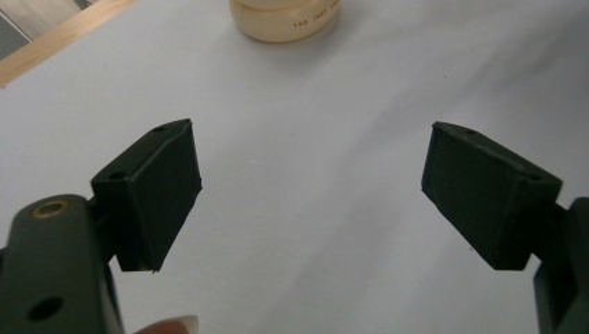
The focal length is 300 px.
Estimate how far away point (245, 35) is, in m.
0.28
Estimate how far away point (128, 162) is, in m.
0.08
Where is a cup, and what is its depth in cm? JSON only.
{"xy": [286, 17], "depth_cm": 24.1}
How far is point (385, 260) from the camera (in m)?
0.17
